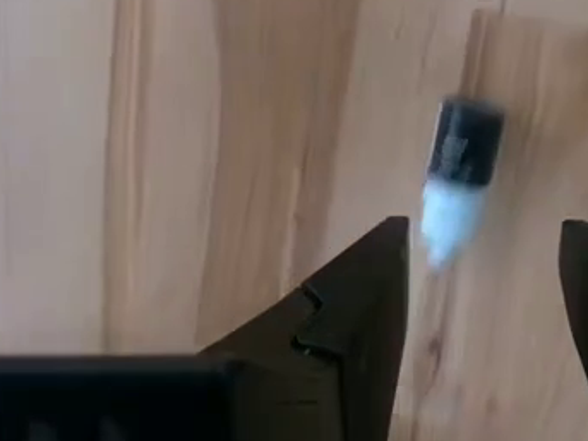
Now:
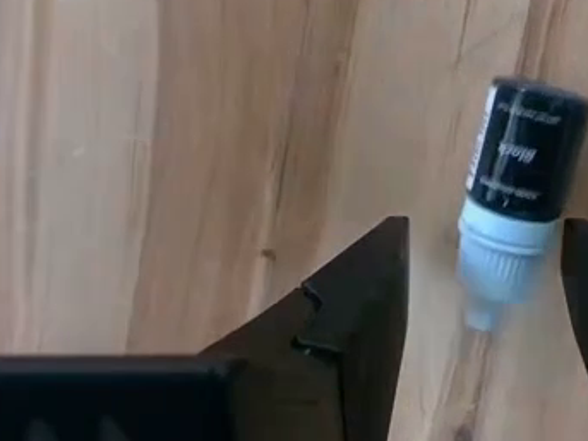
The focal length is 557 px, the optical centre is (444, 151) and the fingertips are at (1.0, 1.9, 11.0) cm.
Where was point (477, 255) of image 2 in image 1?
[437, 214]
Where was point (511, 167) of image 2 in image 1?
[456, 154]
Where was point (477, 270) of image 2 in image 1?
[438, 223]
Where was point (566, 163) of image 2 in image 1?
[492, 150]
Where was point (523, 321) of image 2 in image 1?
[474, 254]
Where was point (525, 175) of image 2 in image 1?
[467, 159]
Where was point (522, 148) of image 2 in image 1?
[463, 143]
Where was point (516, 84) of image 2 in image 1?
[457, 104]
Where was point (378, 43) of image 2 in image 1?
[364, 75]
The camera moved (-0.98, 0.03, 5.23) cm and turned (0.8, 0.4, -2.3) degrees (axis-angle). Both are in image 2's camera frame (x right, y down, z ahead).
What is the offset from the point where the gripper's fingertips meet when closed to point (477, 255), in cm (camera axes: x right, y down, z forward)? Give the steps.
Match in image 1: (437, 214)
Lens distortion: small
Corrected for the turn = (437, 214) rotated by (-0.8, -0.4, 2.3) degrees = (430, 221)
Disparity in x = 430 − 477 = -47 px
Pixels from centre = 430 − 444 = -14 px
Depth = (focal length × move right − pixels from centre × move ahead) / disparity = (557 × (-0.98) − (-14) × 5.23) / (-47) = (-545.86 − (-73.22)) / (-47) = -472.64 / (-47) = 10.1 cm
Right of the camera = (x − centre x) × depth / focal length = (477 − 444) × 10.1 / 557 = 0.6 cm
Down from the camera = (y − centre y) × depth / focal length = (255 − 151) × 10.1 / 557 = 1.9 cm
From the fingertips = (right, down, depth) − fingertips = (0.6, 1.9, 10.1) − (1.0, 1.9, 11.0) = (-0.4, 0.0, -0.9) cm
Is that point where the fingertips would close? yes
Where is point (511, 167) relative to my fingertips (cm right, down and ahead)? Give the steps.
Match in image 1: (456, 154)
Lens distortion: small
Corrected for the turn = (456, 154) rotated by (-0.8, -0.4, 2.3) degrees = (452, 162)
Disparity in x = 452 − 511 = -59 px
Pixels from centre = 452 − 444 = 8 px
Depth = (focal length × move right − pixels from centre × move ahead) / disparity = (557 × (-0.98) − 8 × 5.23) / (-59) = (-545.86 − 41.84) / (-59) = -587.7 / (-59) = 10.0 cm
Right of the camera = (x − centre x) × depth / focal length = (511 − 444) × 10.0 / 557 = 1.2 cm
Down from the camera = (y − centre y) × depth / focal length = (167 − 151) × 10.0 / 557 = 0.3 cm
From the fingertips = (right, down, depth) − fingertips = (1.2, 0.3, 10.0) − (1.0, 1.9, 11.0) = (0.2, -1.6, -1.0) cm
Is that point where the fingertips would close? no
